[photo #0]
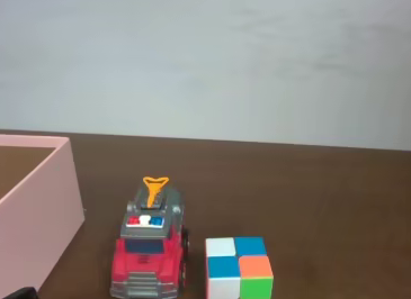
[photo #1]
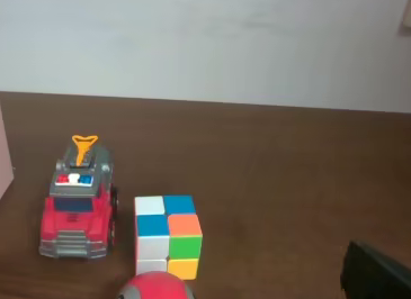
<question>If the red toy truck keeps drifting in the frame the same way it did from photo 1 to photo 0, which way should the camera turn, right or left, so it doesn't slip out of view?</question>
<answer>Right.</answer>
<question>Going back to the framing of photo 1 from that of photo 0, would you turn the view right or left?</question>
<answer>Right.</answer>
